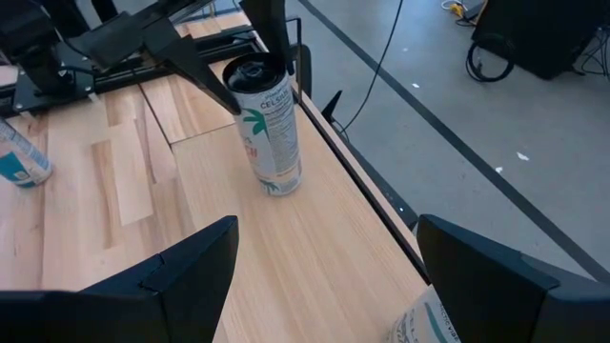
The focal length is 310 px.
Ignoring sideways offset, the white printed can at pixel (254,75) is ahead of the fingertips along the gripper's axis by 0.173 meters.
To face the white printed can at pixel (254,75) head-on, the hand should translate 0.050 meters to the left and 0.042 meters up.
